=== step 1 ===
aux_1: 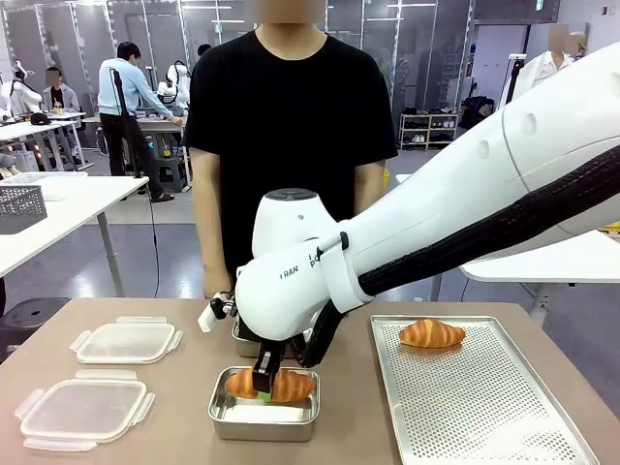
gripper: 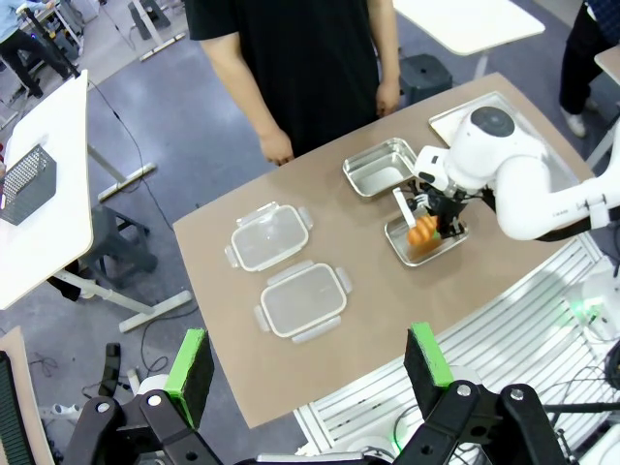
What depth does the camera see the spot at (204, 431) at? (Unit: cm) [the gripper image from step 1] 154.9 cm.
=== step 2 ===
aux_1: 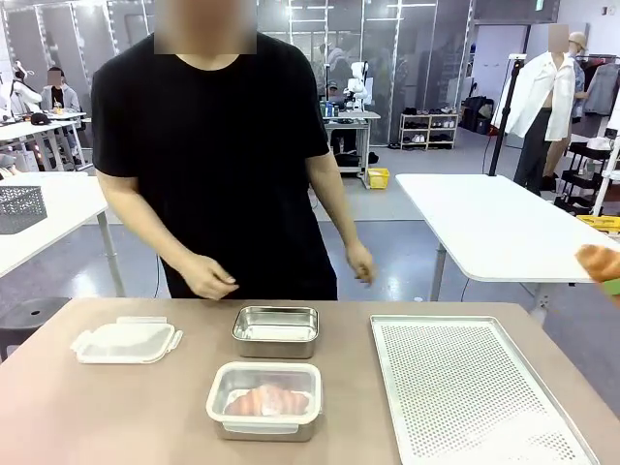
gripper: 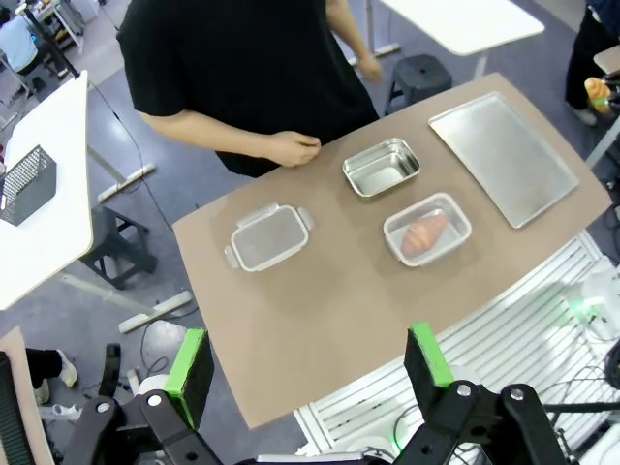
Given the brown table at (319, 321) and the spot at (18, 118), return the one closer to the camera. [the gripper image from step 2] The brown table at (319, 321).
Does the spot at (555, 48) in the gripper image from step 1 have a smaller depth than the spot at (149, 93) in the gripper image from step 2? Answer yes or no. No.
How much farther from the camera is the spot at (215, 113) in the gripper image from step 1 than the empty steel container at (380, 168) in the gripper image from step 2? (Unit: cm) 141.6 cm.
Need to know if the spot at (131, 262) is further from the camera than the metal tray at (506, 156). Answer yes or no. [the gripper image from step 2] Yes.
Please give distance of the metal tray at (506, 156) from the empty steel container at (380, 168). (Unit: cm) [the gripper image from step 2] 38.0 cm.
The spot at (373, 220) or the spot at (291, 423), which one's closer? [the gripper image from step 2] The spot at (373, 220).
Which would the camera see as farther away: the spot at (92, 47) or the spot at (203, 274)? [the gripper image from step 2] The spot at (92, 47).
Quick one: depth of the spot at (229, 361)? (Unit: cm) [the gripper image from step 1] 78.6 cm.
